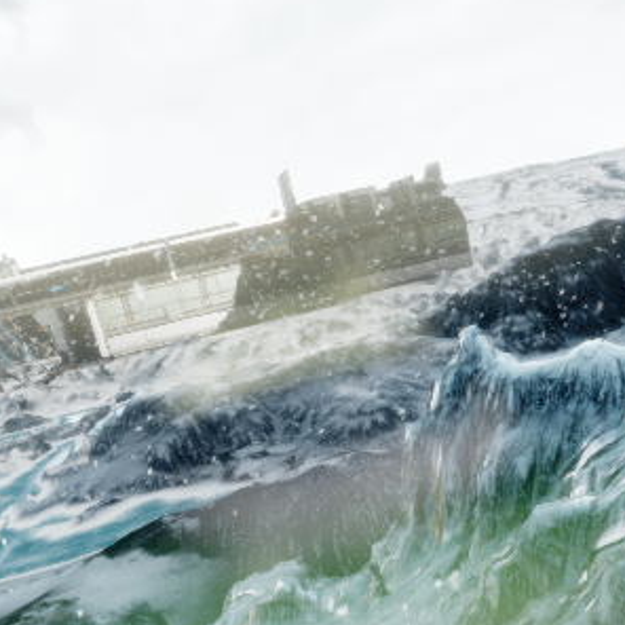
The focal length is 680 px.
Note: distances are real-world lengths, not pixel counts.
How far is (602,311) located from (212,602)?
1547 cm

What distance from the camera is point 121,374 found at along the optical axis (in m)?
29.2

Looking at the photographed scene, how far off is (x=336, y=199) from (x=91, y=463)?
21.5 meters

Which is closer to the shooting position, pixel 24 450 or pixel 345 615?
pixel 345 615

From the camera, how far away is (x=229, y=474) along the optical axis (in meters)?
14.0

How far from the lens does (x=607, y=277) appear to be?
829 inches

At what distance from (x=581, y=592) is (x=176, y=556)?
7.31m

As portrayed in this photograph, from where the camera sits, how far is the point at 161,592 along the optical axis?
8655mm

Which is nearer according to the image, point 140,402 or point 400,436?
point 400,436

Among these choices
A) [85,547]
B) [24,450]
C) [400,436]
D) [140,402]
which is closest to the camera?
[85,547]

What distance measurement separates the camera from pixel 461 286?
30.5 meters

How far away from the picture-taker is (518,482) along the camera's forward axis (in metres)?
4.57

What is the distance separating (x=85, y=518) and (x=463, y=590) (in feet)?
35.6

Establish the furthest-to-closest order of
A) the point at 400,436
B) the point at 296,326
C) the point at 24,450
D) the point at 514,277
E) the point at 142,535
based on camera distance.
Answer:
the point at 296,326
the point at 514,277
the point at 24,450
the point at 400,436
the point at 142,535

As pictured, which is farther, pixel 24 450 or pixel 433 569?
pixel 24 450

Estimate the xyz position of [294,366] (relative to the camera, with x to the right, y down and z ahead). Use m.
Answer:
(-0.46, 1.50, 17.55)

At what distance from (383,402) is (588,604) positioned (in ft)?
37.1

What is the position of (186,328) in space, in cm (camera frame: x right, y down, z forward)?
(-589, 94, 3194)

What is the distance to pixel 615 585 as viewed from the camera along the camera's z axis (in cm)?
317

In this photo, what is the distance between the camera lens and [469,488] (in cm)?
507

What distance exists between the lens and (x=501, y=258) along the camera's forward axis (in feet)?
116

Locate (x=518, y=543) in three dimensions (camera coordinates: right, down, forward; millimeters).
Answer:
(1232, 1394, 3871)

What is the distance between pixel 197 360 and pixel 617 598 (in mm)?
25516
